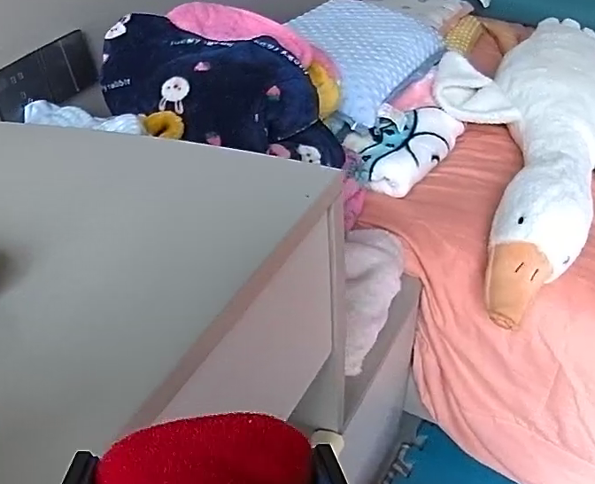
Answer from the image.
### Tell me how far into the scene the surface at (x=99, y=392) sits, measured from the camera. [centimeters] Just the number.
24.3

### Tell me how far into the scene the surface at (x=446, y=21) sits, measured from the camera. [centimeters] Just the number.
132.2

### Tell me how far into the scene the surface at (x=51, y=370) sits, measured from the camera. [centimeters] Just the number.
25.5

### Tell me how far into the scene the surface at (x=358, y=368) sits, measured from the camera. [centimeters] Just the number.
62.8

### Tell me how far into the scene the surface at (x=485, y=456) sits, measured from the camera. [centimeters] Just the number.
85.2

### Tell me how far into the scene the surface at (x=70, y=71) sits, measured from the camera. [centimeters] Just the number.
70.2

